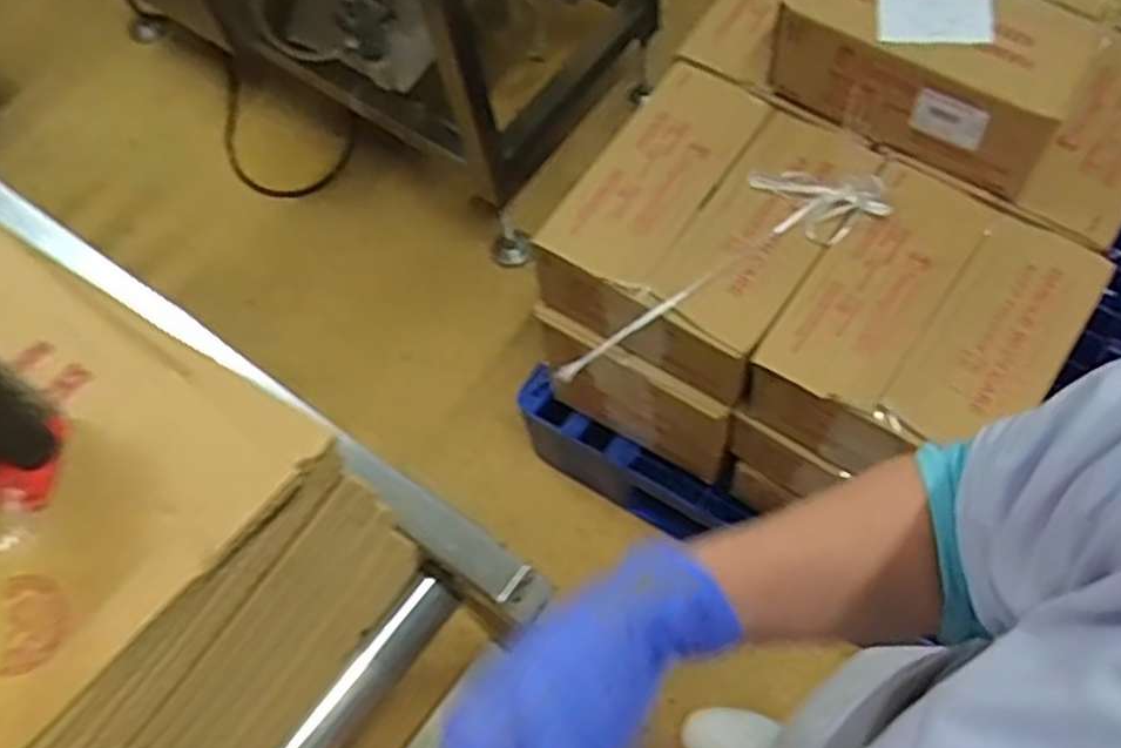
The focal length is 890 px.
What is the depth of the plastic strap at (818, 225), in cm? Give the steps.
Edges: (551, 374), (886, 199)
Physical size: about 38.8 cm
Size in the image = sqrt((886 - 551)^2 + (374 - 199)^2) = 378 px
Distance from the camera = focal length * physical size / size in the image = 890 * 38.8 / 378 = 91.4 cm
